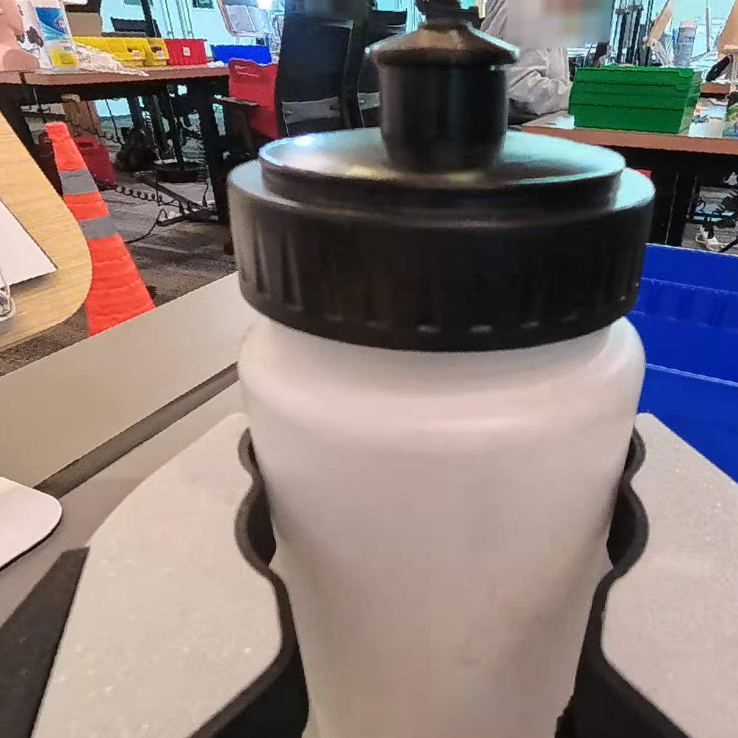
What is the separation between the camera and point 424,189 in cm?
7.3

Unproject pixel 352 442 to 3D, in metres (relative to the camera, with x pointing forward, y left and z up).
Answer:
(0.083, 0.002, -0.011)

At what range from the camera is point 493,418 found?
0.258ft

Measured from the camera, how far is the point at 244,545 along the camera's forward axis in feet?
0.292

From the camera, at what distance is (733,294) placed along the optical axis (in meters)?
0.412

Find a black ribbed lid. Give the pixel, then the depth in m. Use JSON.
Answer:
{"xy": [442, 244], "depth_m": 0.072}

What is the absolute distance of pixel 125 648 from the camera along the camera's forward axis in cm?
7.3

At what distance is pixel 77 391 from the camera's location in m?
0.500

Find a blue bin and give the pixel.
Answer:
(720,366)

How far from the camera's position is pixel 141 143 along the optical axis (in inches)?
201.16

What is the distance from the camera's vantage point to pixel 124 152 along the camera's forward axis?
5.106 metres

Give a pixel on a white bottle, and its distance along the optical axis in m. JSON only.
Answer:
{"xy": [442, 518], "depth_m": 0.084}

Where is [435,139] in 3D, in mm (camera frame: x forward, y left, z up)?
(87, -10, 30)

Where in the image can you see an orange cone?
(98, 244)
